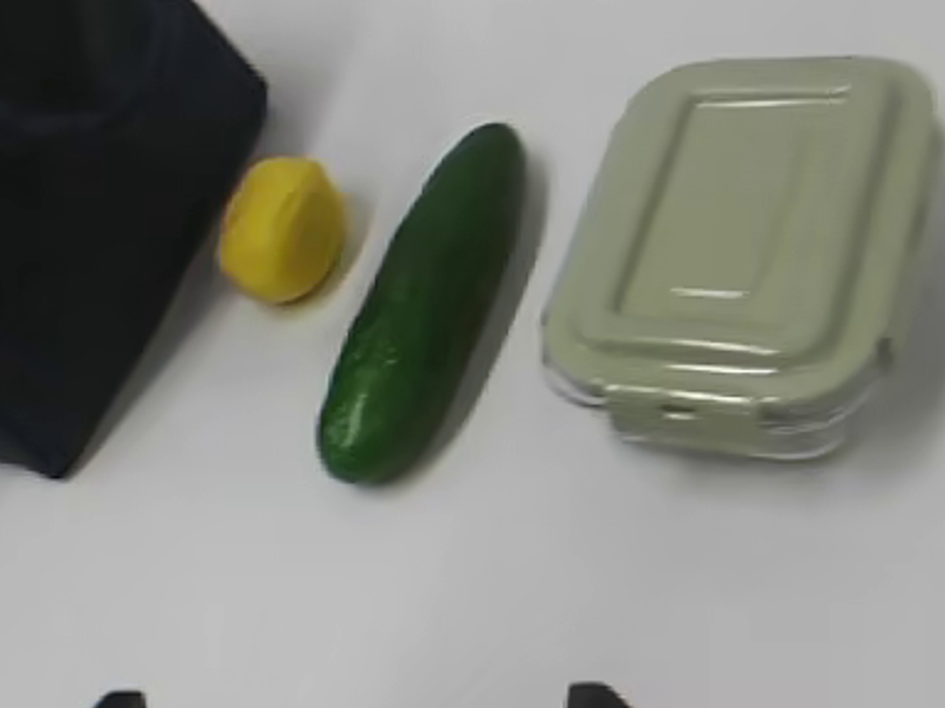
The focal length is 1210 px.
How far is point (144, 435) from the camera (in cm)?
50.5
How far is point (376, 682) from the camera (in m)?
0.41
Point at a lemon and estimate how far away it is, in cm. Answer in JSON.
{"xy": [282, 247], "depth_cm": 48.3}
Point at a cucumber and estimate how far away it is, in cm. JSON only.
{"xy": [413, 339], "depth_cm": 42.8}
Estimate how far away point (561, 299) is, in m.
0.38
